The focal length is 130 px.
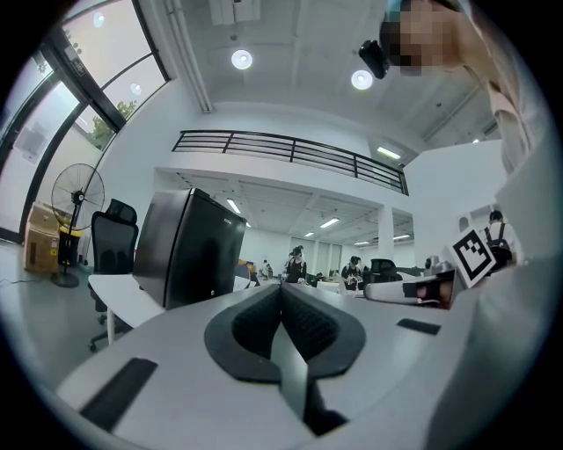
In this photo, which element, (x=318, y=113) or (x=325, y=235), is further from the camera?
(x=325, y=235)

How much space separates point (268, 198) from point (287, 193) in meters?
0.68

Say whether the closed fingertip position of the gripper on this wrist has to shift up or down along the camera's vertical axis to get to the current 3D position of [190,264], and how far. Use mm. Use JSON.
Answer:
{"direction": "down", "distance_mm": 118}

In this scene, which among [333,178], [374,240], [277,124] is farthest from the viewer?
[374,240]

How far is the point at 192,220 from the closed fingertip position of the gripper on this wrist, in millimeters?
490

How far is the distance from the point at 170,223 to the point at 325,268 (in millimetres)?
6240

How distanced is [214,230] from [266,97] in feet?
14.00

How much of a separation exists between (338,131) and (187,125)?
14.428 ft

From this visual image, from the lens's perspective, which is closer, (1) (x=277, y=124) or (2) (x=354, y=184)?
(2) (x=354, y=184)

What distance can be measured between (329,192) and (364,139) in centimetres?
250.6

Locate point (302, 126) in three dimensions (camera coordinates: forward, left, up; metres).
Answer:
(3.124, -0.582, 2.588)

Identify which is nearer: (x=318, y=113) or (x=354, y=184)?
(x=354, y=184)

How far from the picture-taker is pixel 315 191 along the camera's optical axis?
2.70 meters

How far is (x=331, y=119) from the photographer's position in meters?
3.18

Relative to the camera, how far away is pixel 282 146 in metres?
2.90

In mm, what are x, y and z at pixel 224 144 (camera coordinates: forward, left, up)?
(2846, 1369, 1884)

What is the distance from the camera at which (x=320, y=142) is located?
3022 mm

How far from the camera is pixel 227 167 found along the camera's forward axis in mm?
2572

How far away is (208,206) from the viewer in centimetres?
51.9

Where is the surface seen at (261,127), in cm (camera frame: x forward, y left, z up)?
(304.0, 49.7, 245.4)

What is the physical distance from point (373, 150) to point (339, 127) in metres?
1.58

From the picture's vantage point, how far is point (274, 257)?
5.80 m

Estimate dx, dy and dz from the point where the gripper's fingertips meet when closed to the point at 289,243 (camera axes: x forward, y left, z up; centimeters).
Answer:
(589.4, -41.0, -94.5)

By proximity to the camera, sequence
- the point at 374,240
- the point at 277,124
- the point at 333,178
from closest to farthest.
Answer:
the point at 333,178, the point at 277,124, the point at 374,240

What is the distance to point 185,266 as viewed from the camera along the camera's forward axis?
42.5 centimetres

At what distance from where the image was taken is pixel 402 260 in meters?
4.21

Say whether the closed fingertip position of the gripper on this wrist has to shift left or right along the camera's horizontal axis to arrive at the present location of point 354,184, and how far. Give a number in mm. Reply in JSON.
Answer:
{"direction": "right", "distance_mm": 1585}
